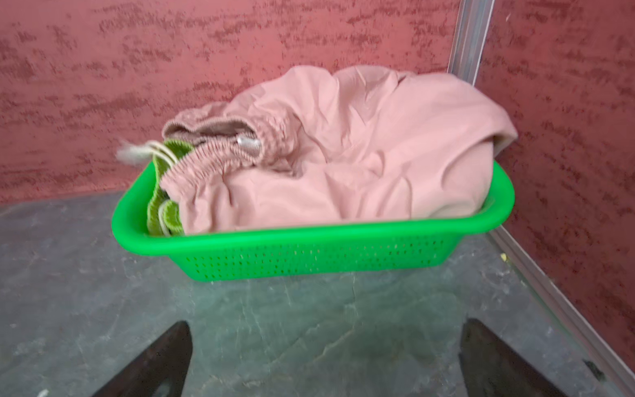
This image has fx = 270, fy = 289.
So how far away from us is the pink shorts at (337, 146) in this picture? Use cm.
35.9
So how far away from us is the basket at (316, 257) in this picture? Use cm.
27.1
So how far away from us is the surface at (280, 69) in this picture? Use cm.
40.7
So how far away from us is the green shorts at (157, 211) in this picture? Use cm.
28.7
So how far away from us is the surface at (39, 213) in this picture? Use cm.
42.8
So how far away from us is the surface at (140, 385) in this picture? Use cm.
7.3
